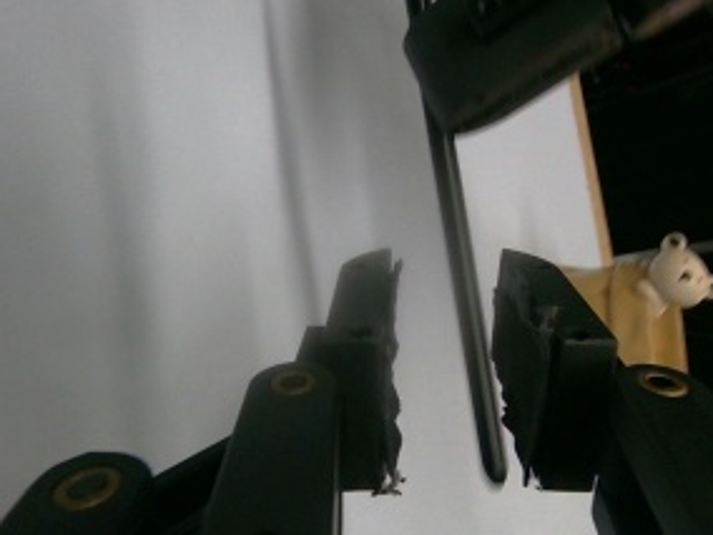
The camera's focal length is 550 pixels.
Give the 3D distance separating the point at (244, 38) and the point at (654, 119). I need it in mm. About 2234 millimeters apart.
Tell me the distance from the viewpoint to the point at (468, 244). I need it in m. 0.104 meters.
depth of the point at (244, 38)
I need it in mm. Roughly 198 millimeters from the viewpoint.
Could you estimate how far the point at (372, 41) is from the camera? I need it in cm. About 25.5 centimeters.
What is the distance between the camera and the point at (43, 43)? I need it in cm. Approximately 14.8 centimeters.
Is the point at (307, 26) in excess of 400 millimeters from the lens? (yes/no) no
